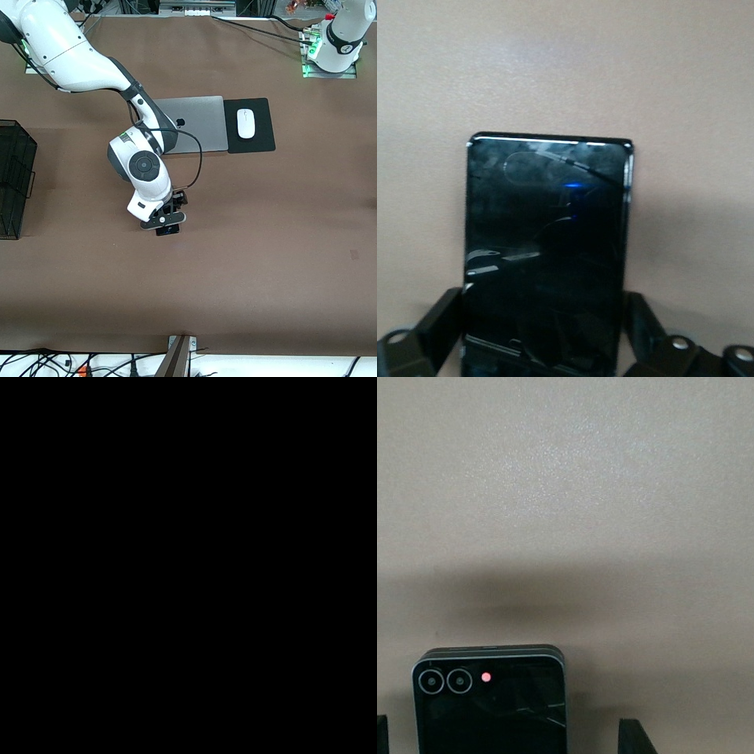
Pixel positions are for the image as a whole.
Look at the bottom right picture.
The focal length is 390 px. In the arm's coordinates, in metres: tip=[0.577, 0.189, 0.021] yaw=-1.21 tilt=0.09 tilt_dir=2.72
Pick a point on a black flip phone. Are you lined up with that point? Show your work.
Black flip phone: at (492, 730)
Spot straight below the gripper: (508, 710)
Gap right in the image: about -0.008 m
Gap up in the image: about -0.011 m
Image right, in the arm's axes = (cos(yaw), sin(yaw)) = (cos(-1.21), sin(-1.21)) = (0.353, -0.936)
Image up, in the arm's axes = (-sin(yaw), cos(yaw)) = (0.936, 0.353)
Move = gap right * image right + gap up * image up = -0.008 * (0.353, -0.936) + (-0.011) * (0.936, 0.353) = (-0.013, 0.004) m
Target = tip + move = (0.577, 0.189) + (-0.013, 0.004) = (0.564, 0.193) m
Length of the move = sqrt((-0.013)^2 + 0.004^2) = 0.014 m
Lined up (within 0.02 m)? 0.014 < 0.02, so yes
